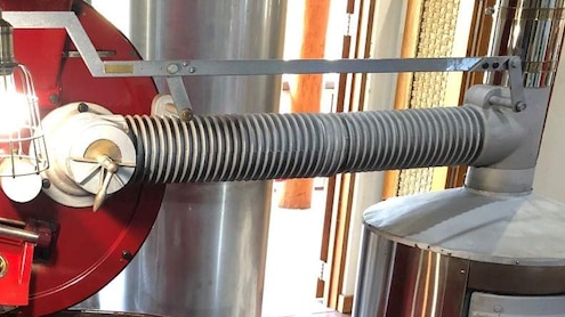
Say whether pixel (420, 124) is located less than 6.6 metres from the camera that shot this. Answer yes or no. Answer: Yes
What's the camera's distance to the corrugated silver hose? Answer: 2.76 metres
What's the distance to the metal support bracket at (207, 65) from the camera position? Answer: 2.55 metres
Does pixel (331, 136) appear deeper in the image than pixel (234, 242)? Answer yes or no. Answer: No
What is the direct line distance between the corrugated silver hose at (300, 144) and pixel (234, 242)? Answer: 0.83 metres
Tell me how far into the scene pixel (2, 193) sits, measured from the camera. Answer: 2.78 metres
